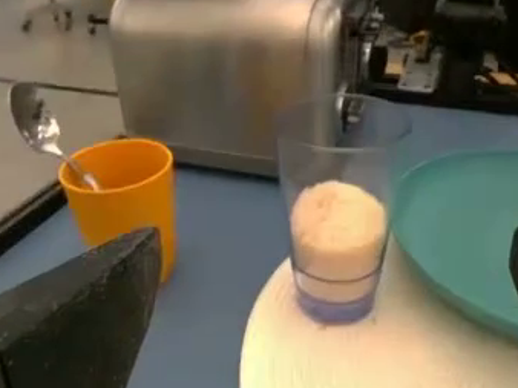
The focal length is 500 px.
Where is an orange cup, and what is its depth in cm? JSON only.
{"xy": [131, 163], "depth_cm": 40.2}
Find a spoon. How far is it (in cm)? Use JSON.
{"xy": [36, 121], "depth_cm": 34.8}
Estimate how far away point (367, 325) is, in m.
0.368
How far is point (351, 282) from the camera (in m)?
0.344
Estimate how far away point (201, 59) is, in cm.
49.3
